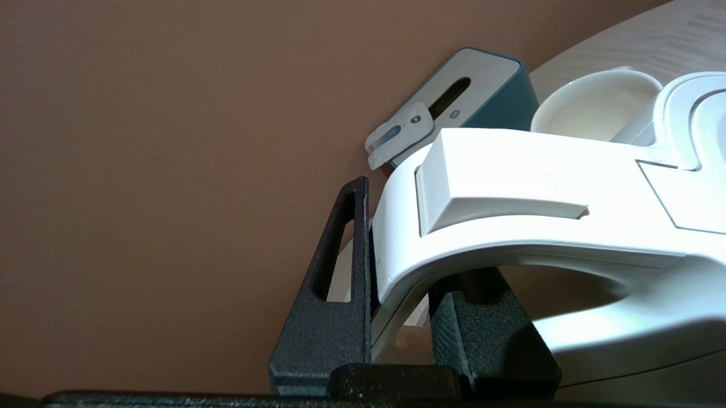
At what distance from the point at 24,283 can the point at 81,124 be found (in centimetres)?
18.8

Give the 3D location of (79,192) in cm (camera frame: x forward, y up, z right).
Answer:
(36.6, 1.5, -28.5)

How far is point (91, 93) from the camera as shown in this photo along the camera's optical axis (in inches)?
13.07

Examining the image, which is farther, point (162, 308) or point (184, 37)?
point (162, 308)

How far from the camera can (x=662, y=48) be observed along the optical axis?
1.339 ft

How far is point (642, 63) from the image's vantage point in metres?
0.41

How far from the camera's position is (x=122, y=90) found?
13.43 inches

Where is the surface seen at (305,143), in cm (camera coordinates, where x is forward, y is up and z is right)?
(44.6, 7.8, -7.1)

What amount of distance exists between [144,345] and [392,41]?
0.50m

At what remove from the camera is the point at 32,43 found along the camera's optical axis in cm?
30.0

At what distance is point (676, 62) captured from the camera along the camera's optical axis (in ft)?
1.27

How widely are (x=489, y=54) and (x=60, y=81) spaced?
42.8 cm

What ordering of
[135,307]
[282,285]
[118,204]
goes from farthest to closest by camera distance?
[282,285] > [135,307] > [118,204]

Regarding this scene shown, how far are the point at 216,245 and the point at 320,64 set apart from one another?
0.826 ft

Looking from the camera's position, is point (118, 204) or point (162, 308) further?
point (162, 308)

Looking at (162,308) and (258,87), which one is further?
(162,308)

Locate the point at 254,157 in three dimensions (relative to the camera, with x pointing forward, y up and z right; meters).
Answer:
(0.427, 0.058, -0.127)

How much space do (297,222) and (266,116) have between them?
0.15 metres

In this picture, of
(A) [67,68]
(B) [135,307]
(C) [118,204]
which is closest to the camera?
(A) [67,68]

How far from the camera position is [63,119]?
332 millimetres

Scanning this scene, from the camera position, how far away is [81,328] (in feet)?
1.43

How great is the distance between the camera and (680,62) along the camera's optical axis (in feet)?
1.26

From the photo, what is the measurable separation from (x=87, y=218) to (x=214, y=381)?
324mm
